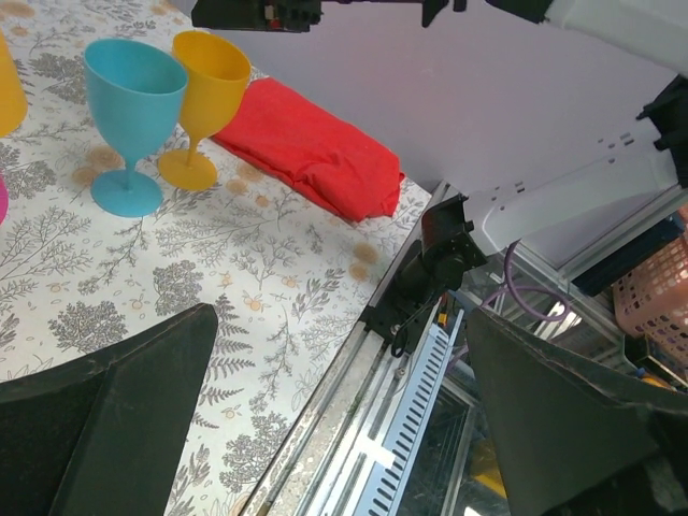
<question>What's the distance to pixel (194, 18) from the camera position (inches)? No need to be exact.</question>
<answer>Depth: 14 in.</answer>
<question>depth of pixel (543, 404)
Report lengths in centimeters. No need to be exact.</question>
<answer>9 cm or so.</answer>
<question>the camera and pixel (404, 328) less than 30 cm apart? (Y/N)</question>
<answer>N.</answer>
